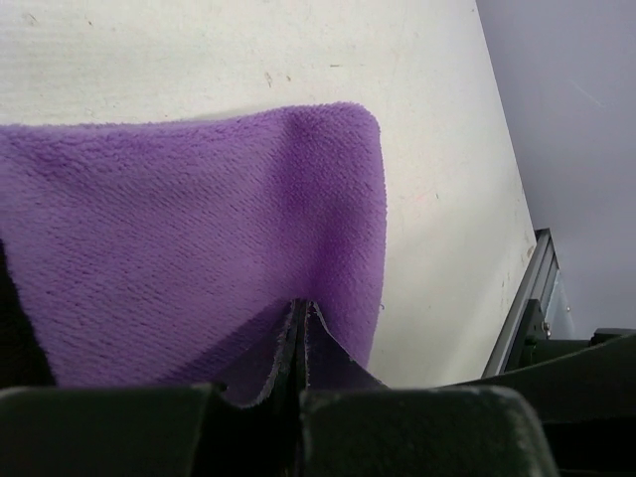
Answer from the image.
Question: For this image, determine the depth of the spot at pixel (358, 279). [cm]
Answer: 14.0 cm

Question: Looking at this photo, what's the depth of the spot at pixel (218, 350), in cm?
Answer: 12.8 cm

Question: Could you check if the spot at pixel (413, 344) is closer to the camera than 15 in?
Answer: Yes

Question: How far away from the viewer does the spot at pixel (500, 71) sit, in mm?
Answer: 574 mm

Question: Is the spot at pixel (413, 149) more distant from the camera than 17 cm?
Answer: Yes

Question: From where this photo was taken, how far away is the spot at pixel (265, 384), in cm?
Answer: 7.4 cm

